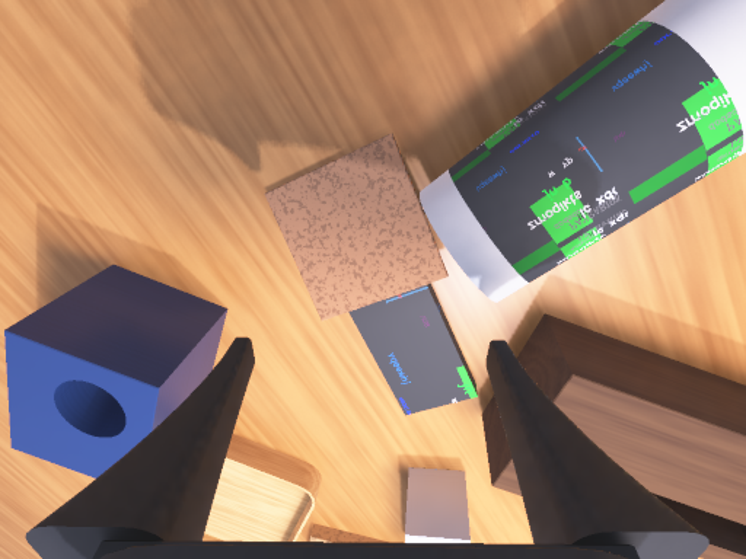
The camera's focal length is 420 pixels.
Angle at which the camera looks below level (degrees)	63
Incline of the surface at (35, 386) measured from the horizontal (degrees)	0
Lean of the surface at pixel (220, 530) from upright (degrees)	89
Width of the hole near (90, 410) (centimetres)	4
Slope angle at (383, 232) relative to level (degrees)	12
